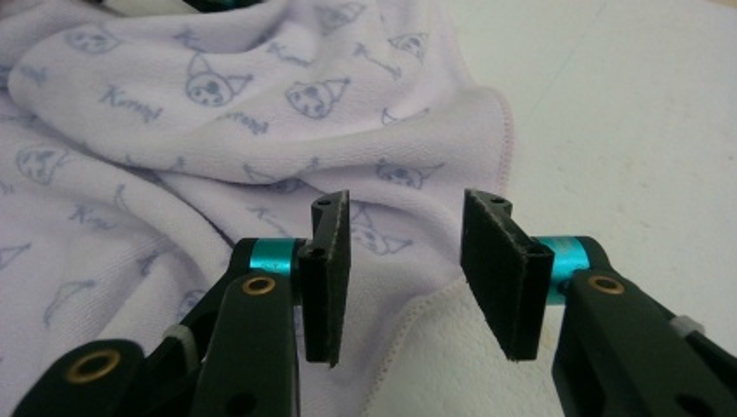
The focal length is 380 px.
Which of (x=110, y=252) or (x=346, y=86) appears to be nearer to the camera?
(x=110, y=252)

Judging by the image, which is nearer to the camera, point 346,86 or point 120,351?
point 120,351

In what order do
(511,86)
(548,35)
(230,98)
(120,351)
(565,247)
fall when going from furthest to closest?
(548,35), (511,86), (230,98), (565,247), (120,351)

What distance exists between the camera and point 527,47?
244 mm

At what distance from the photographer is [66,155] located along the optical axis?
15.8 centimetres

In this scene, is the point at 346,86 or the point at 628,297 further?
the point at 346,86

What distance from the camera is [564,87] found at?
8.72 inches

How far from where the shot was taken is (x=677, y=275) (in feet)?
0.50

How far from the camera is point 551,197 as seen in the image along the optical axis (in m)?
0.18

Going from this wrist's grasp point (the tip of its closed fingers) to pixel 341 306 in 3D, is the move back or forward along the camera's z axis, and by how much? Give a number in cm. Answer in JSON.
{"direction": "back", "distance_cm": 2.6}

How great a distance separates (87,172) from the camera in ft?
0.49

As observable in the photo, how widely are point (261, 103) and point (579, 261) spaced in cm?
13.9

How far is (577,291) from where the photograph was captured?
68mm

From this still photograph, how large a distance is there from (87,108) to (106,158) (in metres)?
0.02

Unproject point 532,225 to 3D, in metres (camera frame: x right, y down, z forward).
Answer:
(0.073, 0.008, 0.167)

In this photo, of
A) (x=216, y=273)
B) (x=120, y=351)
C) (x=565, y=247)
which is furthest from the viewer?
(x=216, y=273)

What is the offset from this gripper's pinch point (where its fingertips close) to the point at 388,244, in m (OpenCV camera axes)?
(0.000, 0.009, 0.048)

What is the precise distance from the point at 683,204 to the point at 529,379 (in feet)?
0.39

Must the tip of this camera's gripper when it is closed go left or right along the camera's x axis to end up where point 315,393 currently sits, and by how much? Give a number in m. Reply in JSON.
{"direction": "left", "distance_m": 0.027}

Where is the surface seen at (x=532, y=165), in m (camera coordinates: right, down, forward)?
(0.081, -0.021, 0.186)

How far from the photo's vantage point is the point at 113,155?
0.15 m

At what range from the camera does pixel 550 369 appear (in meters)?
0.13

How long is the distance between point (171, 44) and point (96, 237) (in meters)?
0.10

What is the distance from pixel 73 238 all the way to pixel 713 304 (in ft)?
0.81

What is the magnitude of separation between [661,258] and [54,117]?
0.27 metres

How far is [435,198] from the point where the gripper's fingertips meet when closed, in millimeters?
55

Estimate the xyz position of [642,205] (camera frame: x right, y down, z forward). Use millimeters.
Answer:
(127, -1, 173)
